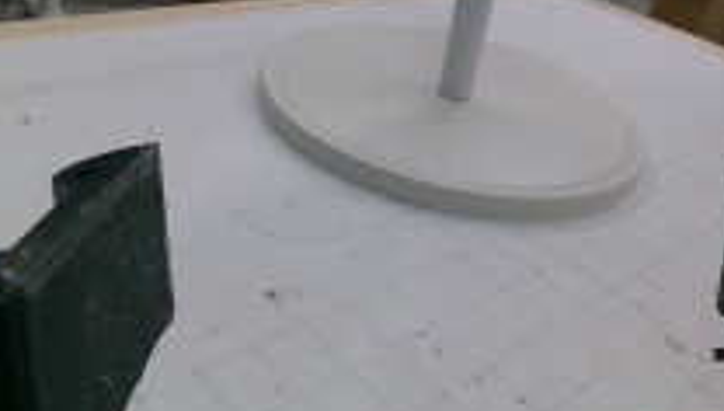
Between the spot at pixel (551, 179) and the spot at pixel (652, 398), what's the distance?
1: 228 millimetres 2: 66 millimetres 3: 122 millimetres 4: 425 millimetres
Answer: 3
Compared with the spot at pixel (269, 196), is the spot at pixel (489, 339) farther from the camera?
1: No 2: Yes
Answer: 1
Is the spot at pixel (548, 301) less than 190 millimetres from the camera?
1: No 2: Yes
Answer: 1
